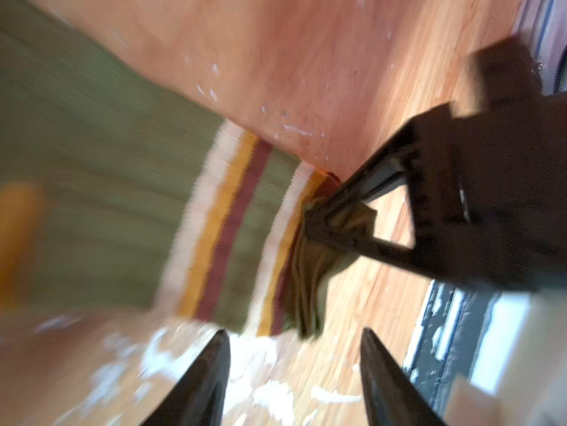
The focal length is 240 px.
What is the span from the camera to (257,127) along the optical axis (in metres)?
0.135

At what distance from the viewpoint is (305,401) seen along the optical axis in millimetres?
164

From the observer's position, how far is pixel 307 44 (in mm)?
145

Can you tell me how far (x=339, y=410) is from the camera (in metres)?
0.178

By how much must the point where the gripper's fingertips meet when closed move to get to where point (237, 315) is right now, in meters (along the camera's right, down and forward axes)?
(-0.028, 0.006, 0.042)

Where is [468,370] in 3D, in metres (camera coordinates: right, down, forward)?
(0.204, 0.162, 0.260)

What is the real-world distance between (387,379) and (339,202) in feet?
0.254

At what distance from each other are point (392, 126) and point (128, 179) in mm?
179

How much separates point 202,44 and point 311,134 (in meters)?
0.074

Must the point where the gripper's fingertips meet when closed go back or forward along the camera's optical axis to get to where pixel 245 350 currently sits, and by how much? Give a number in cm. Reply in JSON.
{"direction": "forward", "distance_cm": 4.6}

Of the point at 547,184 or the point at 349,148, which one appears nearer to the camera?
the point at 547,184

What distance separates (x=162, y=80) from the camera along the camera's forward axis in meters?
0.113

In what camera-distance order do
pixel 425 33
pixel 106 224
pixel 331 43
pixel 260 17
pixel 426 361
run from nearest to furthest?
pixel 106 224 < pixel 260 17 < pixel 331 43 < pixel 425 33 < pixel 426 361

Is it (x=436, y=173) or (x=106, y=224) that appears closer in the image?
(x=436, y=173)

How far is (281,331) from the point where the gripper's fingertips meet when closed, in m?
0.058

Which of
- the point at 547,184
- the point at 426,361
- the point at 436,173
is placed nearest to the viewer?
the point at 547,184

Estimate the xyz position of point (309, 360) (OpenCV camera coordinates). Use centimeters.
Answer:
(1.8, 9.2, 16.2)

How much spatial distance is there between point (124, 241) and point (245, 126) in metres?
0.079

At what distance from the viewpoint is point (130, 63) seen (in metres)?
0.107

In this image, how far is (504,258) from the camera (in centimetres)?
6.2

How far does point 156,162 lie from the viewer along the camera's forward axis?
0.376ft

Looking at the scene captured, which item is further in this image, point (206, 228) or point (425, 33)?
point (425, 33)

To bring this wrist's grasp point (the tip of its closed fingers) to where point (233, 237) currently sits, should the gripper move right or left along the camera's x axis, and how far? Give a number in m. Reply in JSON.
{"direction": "left", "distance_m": 0.030}

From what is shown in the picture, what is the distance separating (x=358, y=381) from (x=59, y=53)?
0.816 ft

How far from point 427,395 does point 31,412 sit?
29.1 cm

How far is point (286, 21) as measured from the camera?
13.8 centimetres

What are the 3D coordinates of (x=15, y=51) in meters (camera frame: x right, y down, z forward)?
(-0.101, -0.057, 0.092)
